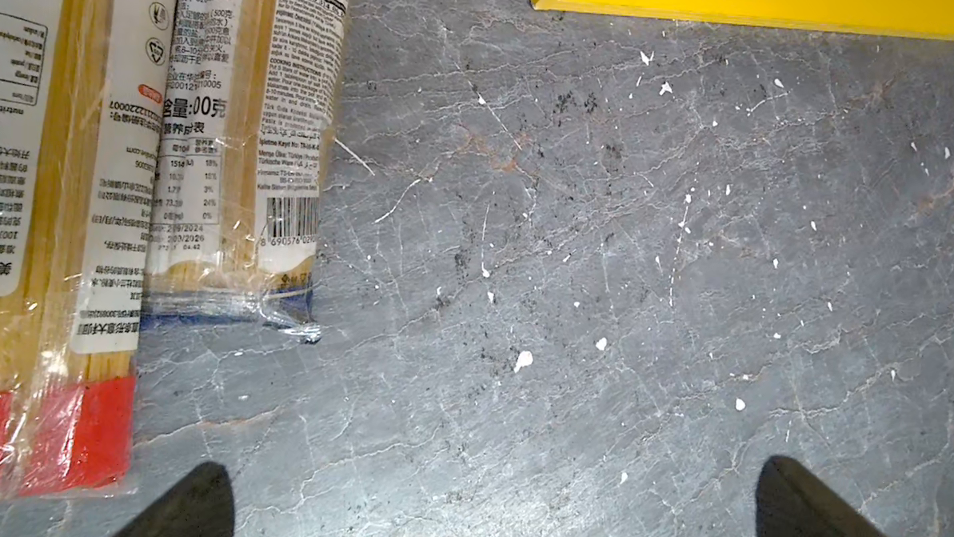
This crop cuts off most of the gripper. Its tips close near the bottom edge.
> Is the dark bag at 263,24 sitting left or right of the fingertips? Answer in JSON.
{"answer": "left"}
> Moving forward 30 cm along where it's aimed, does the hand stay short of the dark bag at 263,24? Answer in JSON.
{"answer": false}
